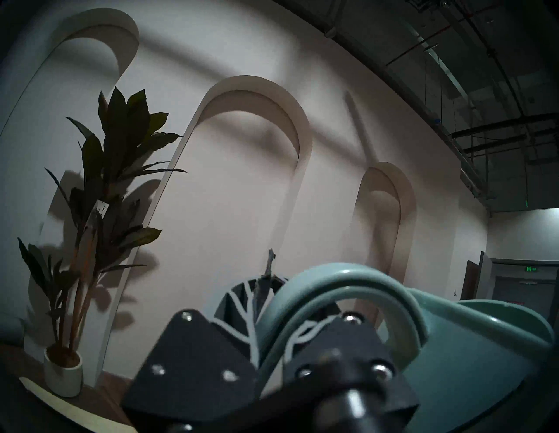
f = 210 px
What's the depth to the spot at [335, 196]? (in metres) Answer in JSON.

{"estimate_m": 1.59}

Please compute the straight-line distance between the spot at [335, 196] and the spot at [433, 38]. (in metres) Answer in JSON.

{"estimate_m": 3.70}

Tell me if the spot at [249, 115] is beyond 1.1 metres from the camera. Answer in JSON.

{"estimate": true}

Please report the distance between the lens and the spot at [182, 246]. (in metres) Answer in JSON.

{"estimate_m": 1.32}

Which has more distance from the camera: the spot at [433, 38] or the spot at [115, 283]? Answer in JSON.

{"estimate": "spot at [433, 38]"}

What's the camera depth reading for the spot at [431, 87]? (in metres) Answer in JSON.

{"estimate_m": 3.19}

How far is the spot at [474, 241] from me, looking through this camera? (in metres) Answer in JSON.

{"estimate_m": 3.13}

